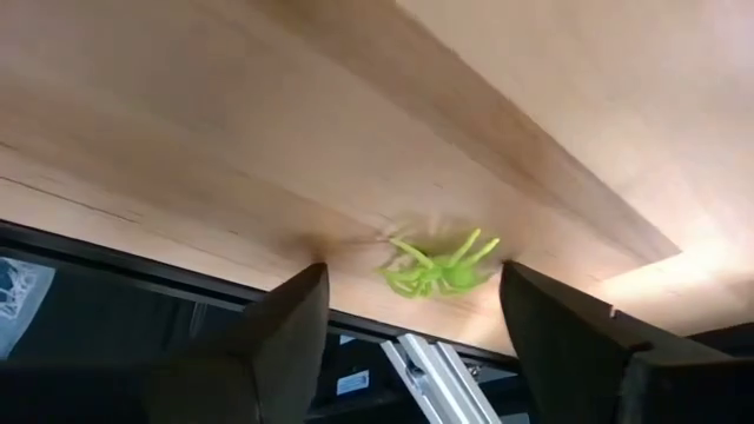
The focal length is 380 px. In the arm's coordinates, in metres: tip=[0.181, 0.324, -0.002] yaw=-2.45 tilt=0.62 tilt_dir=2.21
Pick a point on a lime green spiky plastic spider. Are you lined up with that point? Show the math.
Lime green spiky plastic spider: at (438, 270)
Going straight down, the gripper lands at: (421, 276)
Error right in the image ≈ 0.004 m
Error up in the image ≈ 0.005 m
Image right, in the arm's axes = (cos(yaw), sin(yaw)) = (cos(-2.45), sin(-2.45)) = (-0.770, -0.638)
Image up, in the arm's axes = (-sin(yaw), cos(yaw)) = (0.638, -0.770)
Move = error right × image right + error up × image up = 0.004 × (-0.770, -0.638) + 0.005 × (0.638, -0.770) = (0.000, -0.006) m
New position = tip + move = (0.181, 0.324) + (0.000, -0.006) = (0.181, 0.318) m
Length of the move = √(0.000² + (-0.006)²) = 0.006 m
Lined up (within 0.02 m)? 0.006 < 0.02, so yes
